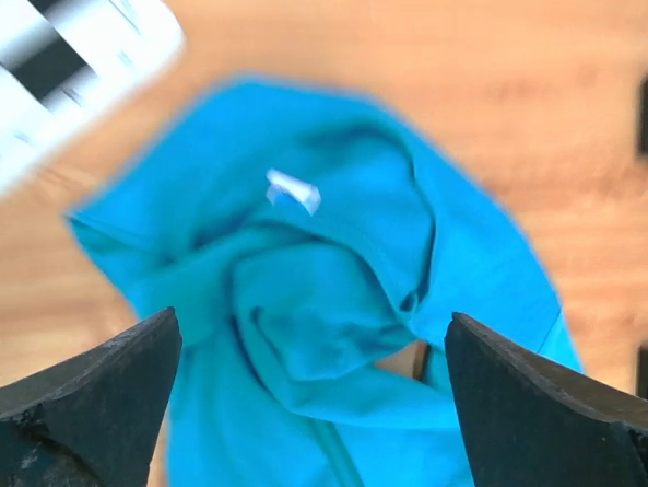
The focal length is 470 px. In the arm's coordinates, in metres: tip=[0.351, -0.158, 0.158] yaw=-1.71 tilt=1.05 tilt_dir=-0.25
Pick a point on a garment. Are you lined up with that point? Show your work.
Garment: at (316, 440)
Where the gripper would land, going straight down: (270, 327)
Offset right in the image ≈ 0.032 m
Offset up in the image ≈ -0.066 m
Image right, in the arm's axes = (cos(yaw), sin(yaw)) = (cos(-1.71), sin(-1.71)) = (-0.139, -0.990)
Image up, in the arm's axes = (-sin(yaw), cos(yaw)) = (0.990, -0.139)
Move = offset right × image right + offset up × image up = 0.032 × (-0.139, -0.990) + (-0.066) × (0.990, -0.139) = (-0.070, -0.023) m
New position = tip + move = (0.351, -0.158) + (-0.070, -0.023) = (0.281, -0.181) m
Length of the move = √((-0.070)² + (-0.023)²) = 0.074 m
Lined up (within 0.02 m)? 0.074 ≥ 0.02, so no
